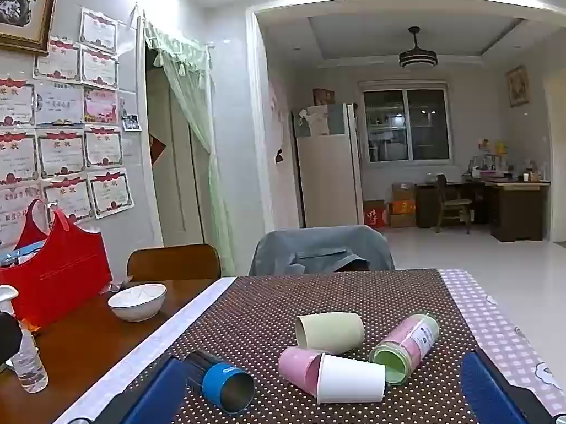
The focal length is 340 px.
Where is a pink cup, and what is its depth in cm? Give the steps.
Position in the image: (298, 365)
Edges: (295, 385), (302, 348)
Span in the image = sqrt((302 - 295)^2 + (385 - 348)^2) = 38 px
Real span: about 5.5 cm
Distance from the camera = focal length * real span / span in the image = 340 * 5.5 / 38 = 49.2 cm
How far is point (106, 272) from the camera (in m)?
1.050
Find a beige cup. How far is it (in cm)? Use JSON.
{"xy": [335, 332], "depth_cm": 55.0}
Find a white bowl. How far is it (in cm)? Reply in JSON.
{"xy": [127, 310], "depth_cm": 73.6}
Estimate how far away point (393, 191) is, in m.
5.093
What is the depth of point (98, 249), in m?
1.015
